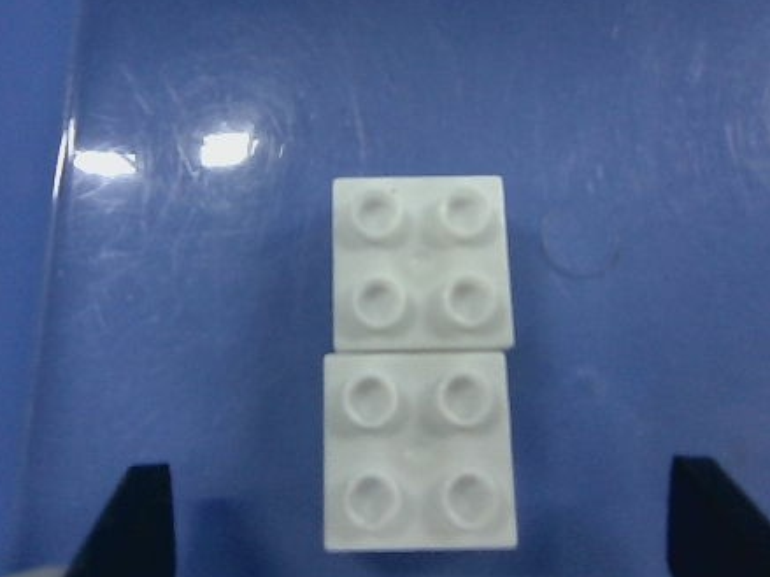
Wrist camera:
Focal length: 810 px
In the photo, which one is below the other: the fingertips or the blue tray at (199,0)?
The fingertips.

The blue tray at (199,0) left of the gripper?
Yep.

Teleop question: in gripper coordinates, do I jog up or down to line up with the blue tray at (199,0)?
Up.

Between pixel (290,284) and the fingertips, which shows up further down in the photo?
The fingertips.

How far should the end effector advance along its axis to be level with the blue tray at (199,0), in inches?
~1.3 in.

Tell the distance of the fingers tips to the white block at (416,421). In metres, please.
~0.030 m.

